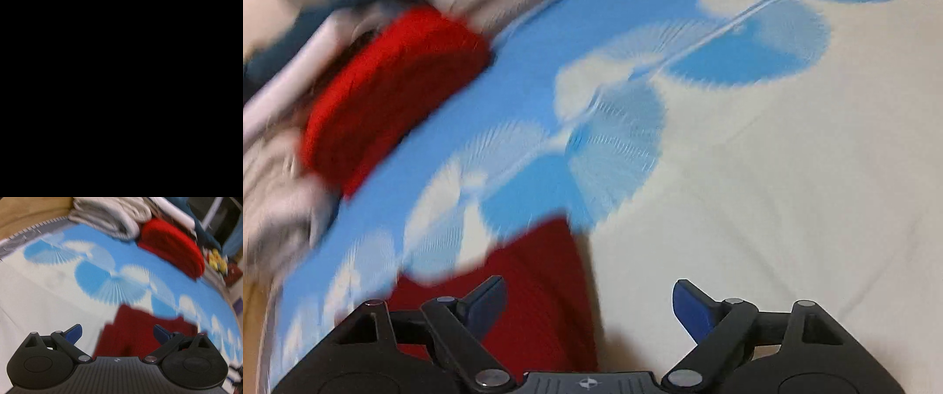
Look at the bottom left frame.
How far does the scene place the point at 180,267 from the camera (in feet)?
2.381

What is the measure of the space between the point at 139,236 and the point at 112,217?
0.752 feet

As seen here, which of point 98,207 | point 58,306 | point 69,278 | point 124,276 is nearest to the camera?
point 58,306

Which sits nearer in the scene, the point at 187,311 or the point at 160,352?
the point at 160,352

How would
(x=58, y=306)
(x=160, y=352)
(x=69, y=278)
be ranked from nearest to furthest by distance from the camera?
(x=160, y=352) < (x=58, y=306) < (x=69, y=278)

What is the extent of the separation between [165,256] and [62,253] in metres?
0.647

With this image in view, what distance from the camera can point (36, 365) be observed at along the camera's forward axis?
4.2 centimetres

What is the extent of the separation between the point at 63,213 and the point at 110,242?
0.506 m

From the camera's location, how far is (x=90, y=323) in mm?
270

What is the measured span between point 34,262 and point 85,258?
206mm

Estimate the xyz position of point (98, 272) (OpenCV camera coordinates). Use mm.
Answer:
(-72, -94, 402)

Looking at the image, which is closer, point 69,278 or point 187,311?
point 69,278

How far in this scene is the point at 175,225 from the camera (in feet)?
1.985

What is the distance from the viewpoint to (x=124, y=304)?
34.4cm

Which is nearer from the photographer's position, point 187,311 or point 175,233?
point 187,311

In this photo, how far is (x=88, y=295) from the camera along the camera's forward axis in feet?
1.058

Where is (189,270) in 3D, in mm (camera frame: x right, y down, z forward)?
(535, -204, 715)

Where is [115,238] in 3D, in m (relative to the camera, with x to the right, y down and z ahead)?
(-0.019, -0.383, 0.661)

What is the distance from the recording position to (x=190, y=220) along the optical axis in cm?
53.9

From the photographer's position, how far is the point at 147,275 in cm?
51.2

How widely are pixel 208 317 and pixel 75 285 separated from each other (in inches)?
28.85

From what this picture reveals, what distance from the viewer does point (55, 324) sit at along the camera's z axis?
234mm

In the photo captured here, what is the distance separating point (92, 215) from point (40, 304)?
2.275ft
